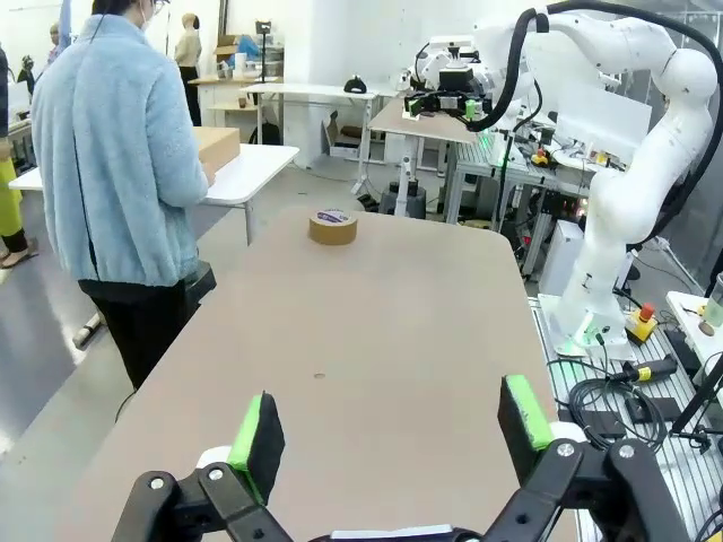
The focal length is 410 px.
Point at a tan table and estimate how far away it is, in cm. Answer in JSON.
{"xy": [373, 340], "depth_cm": 64.6}
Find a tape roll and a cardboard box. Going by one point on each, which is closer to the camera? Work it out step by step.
Tape roll: at (333, 226), depth ≈ 86.1 cm
Cardboard box: at (216, 146), depth ≈ 124.5 cm
Compare the depths: 86.1 < 124.5
Closer: tape roll
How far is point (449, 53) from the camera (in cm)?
64.6
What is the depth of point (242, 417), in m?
0.496
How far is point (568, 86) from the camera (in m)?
2.080
